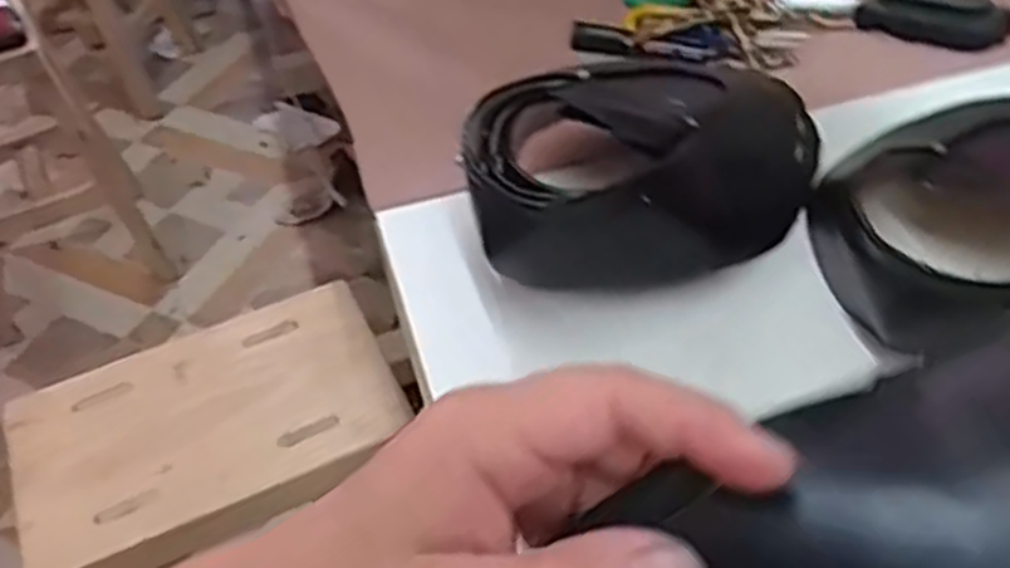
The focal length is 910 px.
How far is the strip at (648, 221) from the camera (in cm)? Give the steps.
Opposite edges: (462, 164), (818, 164)
Actual span ~ 19.1 cm
Span in pixels = 818 - 462 = 356 px
Distance from the camera = focal length * actual span / span in pixels = 910 * 19.1 / 356 = 48.8 cm
